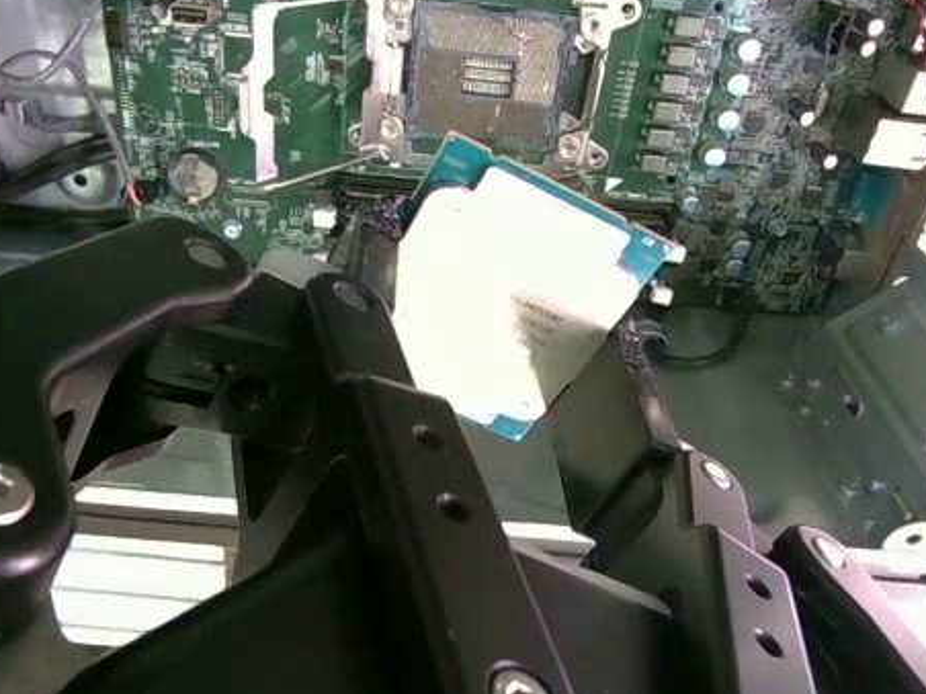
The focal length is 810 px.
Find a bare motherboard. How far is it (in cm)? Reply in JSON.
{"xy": [670, 39], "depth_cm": 29.5}
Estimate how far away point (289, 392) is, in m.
0.109
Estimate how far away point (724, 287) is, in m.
0.354
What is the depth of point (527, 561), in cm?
8.6
